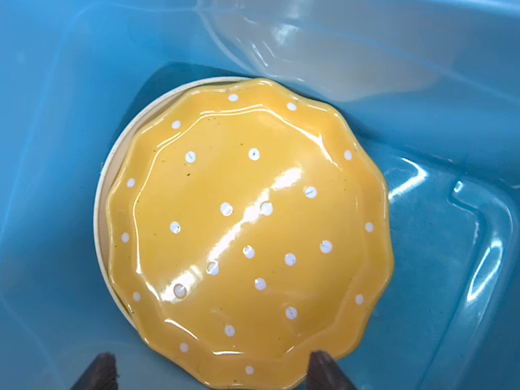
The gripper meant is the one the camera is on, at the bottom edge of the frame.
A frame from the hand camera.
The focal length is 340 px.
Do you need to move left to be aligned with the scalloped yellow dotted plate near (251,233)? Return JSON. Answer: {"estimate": false}
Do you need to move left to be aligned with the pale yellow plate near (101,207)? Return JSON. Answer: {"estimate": true}
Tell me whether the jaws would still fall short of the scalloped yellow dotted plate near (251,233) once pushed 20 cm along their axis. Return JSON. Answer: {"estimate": false}
